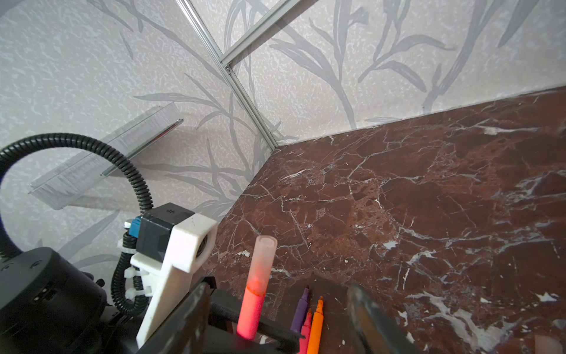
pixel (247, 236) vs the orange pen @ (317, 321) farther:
Pixel (247, 236).
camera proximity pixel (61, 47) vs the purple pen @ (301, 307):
The purple pen @ (301, 307).
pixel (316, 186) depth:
56 cm.
